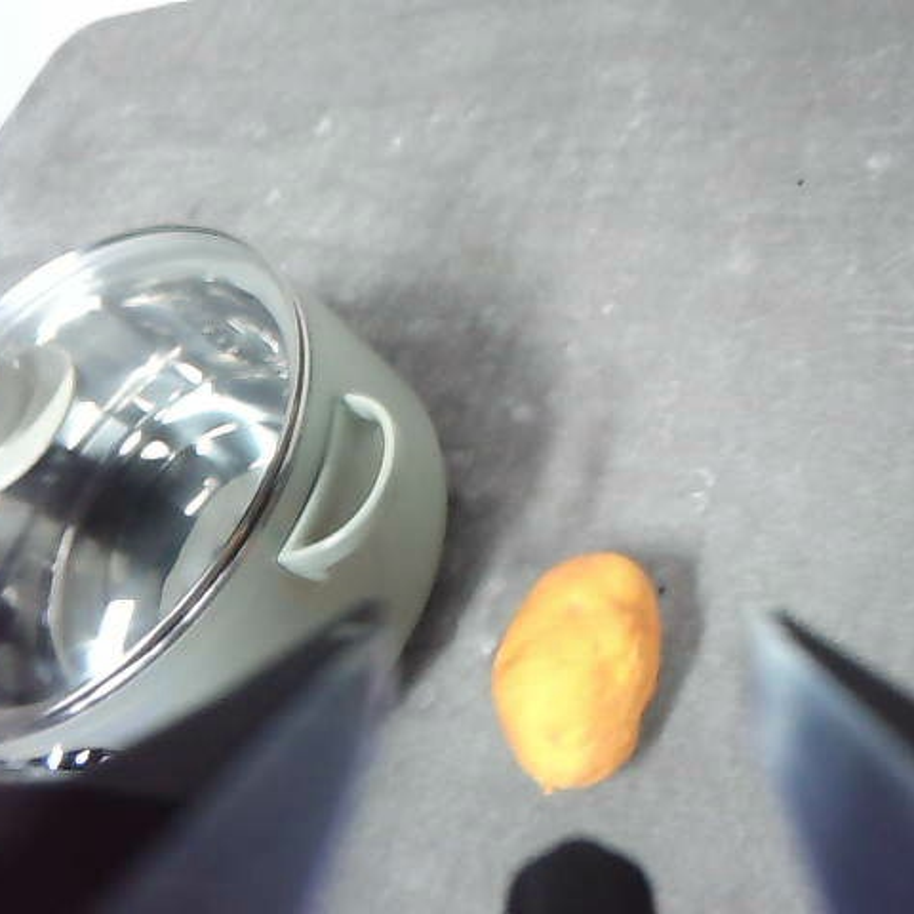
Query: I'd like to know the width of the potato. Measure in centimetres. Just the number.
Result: 6.7
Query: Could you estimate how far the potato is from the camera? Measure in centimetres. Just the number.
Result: 32.6
